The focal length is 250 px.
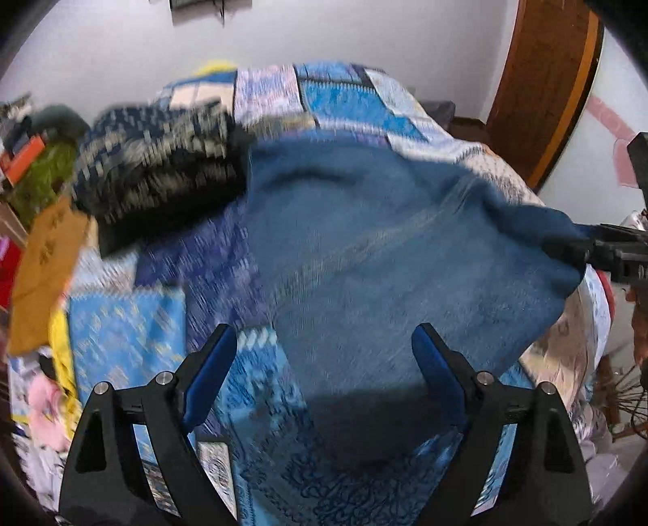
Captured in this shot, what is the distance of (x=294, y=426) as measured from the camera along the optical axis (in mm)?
135

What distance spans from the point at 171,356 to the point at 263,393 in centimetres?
13.0

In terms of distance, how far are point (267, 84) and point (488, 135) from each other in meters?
2.069

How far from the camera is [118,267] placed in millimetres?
234

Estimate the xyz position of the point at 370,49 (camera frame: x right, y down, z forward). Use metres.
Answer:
(0.276, -1.268, 1.071)

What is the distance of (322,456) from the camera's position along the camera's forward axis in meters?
0.116

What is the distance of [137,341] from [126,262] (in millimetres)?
107

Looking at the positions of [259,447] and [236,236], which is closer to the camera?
[259,447]

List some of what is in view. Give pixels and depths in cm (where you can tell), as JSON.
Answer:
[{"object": "patchwork bedspread", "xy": [348, 93], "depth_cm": 54.9}, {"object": "cardboard box", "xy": [45, 263]}, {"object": "wooden door", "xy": [543, 81]}]

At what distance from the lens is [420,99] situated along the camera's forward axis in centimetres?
144.8

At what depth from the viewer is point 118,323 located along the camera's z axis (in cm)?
20.1

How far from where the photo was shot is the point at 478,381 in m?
0.065

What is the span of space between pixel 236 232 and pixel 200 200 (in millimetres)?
68

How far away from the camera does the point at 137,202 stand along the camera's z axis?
21.3 centimetres

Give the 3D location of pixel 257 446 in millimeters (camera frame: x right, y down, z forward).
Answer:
(-44, 122, 126)

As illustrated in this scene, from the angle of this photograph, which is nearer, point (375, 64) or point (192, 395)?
point (192, 395)

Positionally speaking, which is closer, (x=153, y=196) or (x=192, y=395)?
(x=192, y=395)

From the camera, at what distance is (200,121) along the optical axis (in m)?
0.233
